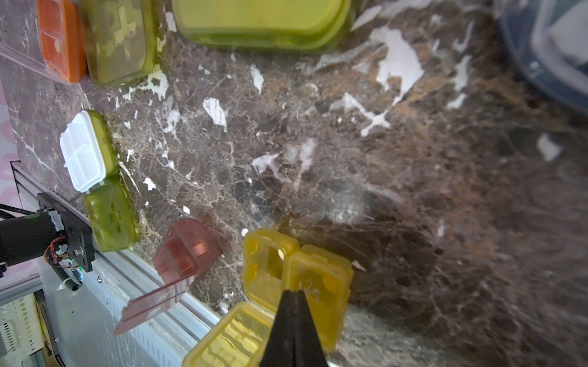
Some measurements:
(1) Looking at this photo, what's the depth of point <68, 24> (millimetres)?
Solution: Its depth is about 189 millimeters.
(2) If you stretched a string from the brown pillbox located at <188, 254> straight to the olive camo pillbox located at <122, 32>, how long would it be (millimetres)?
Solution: Around 178 millimeters, point to point.
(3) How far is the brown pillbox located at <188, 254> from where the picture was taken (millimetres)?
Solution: 145 millimeters.
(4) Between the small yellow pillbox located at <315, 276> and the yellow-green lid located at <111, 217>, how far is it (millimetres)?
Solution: Approximately 278 millimeters.
